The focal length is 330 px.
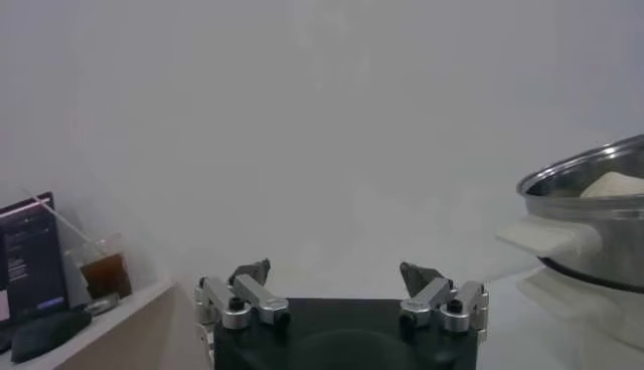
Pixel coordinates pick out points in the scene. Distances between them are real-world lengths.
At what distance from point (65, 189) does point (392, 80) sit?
2.296 ft

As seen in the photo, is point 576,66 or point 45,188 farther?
point 45,188

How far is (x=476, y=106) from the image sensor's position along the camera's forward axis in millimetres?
617

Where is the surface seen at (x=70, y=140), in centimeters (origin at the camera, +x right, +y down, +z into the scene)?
(-51.6, -10.3, 67.5)

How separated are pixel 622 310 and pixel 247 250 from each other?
0.569m

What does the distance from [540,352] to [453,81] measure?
0.454 m

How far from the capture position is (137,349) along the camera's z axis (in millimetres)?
703

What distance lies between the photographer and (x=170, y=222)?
2.225ft

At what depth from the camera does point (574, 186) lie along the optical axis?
0.396m

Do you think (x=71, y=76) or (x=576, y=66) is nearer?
(x=576, y=66)

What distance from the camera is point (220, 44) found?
0.638 meters

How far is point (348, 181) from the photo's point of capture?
647 millimetres

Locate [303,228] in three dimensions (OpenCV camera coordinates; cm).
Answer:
(-3.7, 7.6, 66.2)

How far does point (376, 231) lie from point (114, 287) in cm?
51.5

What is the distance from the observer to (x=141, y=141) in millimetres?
667

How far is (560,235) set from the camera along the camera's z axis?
26.5cm

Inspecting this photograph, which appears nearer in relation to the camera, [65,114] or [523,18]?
[523,18]

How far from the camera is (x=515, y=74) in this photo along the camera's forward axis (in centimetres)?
60.6

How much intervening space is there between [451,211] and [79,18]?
0.821 m

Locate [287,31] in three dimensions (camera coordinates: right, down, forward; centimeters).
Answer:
(-6.6, -30.1, 62.7)

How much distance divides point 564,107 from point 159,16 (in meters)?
0.782
